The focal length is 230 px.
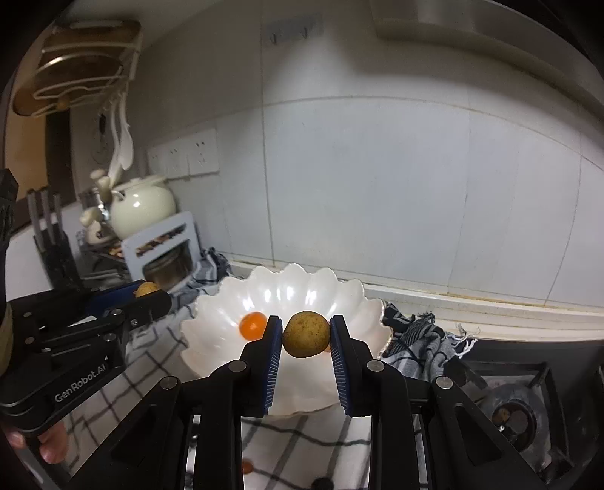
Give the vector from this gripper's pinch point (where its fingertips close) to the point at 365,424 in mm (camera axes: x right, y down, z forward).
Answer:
(69, 156, 85)

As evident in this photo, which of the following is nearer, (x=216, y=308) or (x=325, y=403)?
(x=325, y=403)

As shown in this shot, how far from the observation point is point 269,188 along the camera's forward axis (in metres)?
0.398

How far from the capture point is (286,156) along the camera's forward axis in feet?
1.178

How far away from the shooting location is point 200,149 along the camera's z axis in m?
0.404

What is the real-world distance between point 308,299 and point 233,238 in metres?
0.213

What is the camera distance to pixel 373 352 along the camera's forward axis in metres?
0.267

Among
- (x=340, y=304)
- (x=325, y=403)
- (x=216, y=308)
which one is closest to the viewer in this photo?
(x=325, y=403)

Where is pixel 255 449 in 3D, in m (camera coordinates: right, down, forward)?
(-0.056, 0.212, 0.190)

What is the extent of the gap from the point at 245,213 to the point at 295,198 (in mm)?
114

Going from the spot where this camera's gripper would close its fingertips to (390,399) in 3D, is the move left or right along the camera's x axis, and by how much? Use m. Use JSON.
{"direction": "right", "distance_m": 0.024}

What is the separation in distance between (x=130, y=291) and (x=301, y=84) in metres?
0.360

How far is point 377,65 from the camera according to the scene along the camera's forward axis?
0.240m

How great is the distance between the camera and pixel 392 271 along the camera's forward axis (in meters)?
0.385

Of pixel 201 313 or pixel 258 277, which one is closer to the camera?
pixel 201 313

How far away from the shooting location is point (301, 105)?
31.0 centimetres

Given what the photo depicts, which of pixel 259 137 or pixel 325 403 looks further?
pixel 259 137

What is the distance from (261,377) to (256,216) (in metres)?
0.392

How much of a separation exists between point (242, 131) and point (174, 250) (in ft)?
0.917

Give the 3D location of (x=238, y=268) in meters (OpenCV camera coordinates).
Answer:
(-0.145, 0.019, 0.488)

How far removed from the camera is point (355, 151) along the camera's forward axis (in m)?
0.318

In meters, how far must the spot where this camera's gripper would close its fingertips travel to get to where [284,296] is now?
0.280

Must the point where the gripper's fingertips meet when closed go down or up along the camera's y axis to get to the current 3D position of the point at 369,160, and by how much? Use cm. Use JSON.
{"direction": "up", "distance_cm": 18.5}

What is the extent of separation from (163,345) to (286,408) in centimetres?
24.0

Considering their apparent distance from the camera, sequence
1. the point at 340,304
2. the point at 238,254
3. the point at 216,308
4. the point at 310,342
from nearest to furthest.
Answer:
the point at 310,342, the point at 216,308, the point at 340,304, the point at 238,254

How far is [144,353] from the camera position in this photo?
297mm

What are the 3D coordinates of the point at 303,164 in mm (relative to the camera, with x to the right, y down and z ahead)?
(-4, -154, 357)
